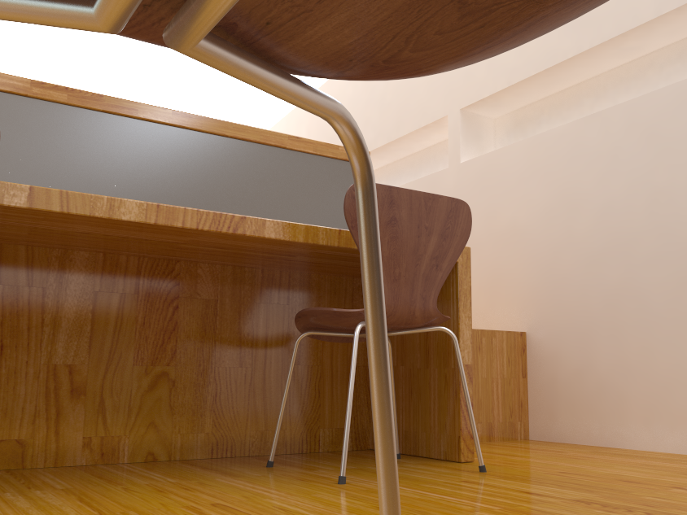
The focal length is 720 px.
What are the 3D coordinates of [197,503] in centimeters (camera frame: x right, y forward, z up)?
(-26, 132, -44)

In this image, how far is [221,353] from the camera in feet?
6.97

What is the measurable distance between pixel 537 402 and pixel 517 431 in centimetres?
14

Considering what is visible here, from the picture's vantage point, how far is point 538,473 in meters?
1.74

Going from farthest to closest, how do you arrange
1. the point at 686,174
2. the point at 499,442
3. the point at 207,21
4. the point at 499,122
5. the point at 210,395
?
the point at 499,122, the point at 499,442, the point at 686,174, the point at 210,395, the point at 207,21

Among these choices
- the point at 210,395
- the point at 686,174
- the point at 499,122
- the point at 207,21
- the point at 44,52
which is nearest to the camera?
the point at 207,21

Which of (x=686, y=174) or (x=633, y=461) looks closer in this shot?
(x=633, y=461)

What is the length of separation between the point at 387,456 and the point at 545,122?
2975mm

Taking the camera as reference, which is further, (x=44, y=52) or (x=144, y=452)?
(x=44, y=52)

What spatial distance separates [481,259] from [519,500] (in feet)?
6.03

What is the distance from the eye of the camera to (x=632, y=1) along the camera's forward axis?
2554 millimetres

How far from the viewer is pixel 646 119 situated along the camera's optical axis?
2451 millimetres

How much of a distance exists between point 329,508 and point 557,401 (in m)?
1.63

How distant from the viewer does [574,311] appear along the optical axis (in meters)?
2.64

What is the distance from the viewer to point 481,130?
339 cm

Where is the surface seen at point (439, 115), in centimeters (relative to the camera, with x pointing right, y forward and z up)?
(46, 346, 69)

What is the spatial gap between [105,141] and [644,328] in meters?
1.80

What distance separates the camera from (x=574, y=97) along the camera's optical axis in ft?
9.94

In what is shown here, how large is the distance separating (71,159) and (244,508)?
3.91 ft

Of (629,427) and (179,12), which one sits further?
(629,427)

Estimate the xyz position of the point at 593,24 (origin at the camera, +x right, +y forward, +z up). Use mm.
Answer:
(946, 2694, 880)

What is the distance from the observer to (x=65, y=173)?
2010 millimetres

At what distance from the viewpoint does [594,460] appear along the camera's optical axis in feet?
6.65
